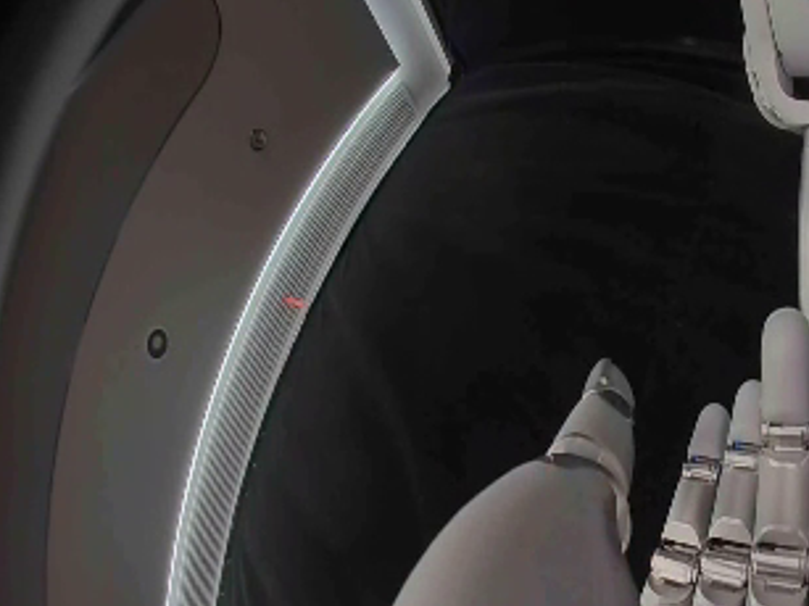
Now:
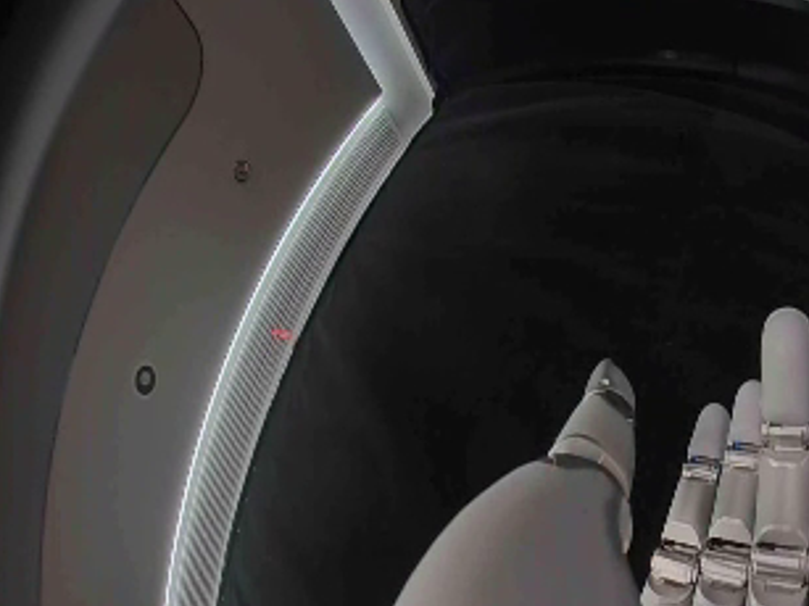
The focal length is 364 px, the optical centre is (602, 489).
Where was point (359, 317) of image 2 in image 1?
[372, 287]
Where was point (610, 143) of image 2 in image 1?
[625, 126]
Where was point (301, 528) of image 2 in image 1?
[310, 493]
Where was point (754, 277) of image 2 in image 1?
[763, 266]
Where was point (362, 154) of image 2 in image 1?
[377, 126]
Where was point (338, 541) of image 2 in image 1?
[347, 506]
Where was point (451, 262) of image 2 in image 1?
[466, 236]
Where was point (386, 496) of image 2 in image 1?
[396, 463]
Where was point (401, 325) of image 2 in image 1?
[415, 296]
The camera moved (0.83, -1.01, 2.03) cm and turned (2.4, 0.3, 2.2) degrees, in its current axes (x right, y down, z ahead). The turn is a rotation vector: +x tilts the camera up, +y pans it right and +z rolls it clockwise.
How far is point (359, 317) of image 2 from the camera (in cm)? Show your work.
Same point in image 1: (372, 287)
Lens distortion: too large to triangulate
Depth by eye ≈ 79.9 cm
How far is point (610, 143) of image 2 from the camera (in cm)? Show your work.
Same point in image 1: (625, 126)
Lens distortion: too large to triangulate
Depth by eye ≈ 71.6 cm
